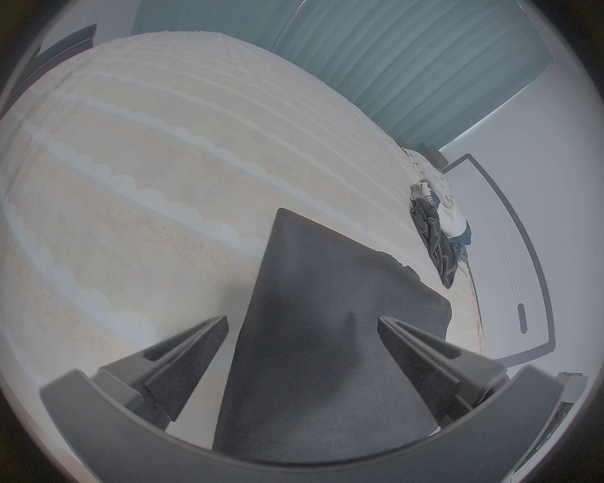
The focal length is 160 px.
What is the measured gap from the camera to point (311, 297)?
0.393 feet

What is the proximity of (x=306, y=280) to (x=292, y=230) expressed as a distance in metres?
0.04

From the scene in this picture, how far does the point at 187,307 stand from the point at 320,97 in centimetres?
64.5

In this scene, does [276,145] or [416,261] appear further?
[416,261]

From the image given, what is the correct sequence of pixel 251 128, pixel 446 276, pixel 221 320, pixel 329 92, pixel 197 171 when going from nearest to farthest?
pixel 221 320 < pixel 197 171 < pixel 251 128 < pixel 446 276 < pixel 329 92

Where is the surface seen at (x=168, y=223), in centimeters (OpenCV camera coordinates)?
(-8.8, -1.2, 9.0)

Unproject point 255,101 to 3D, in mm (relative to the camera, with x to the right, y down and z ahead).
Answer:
(-74, -227, 209)

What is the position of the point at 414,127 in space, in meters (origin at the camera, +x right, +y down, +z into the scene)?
(1.029, -1.045, 1.109)

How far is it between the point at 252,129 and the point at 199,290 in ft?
0.62

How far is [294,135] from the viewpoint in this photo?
217mm

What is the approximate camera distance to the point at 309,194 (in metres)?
0.17

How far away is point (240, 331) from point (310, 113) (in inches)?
15.65

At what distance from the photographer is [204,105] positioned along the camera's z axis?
14.8cm

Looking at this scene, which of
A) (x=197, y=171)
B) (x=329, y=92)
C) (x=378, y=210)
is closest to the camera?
(x=197, y=171)

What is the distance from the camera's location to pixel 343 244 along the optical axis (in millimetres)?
160

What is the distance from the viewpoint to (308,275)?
0.13 meters

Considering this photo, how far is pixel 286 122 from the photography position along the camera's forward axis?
0.733ft

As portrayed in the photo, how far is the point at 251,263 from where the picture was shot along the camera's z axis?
0.11 meters

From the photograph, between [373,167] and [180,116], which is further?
[373,167]

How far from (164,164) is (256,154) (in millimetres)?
92

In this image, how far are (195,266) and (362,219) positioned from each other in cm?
20.1

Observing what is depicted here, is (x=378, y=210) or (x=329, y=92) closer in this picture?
(x=378, y=210)

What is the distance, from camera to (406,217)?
1.103 feet
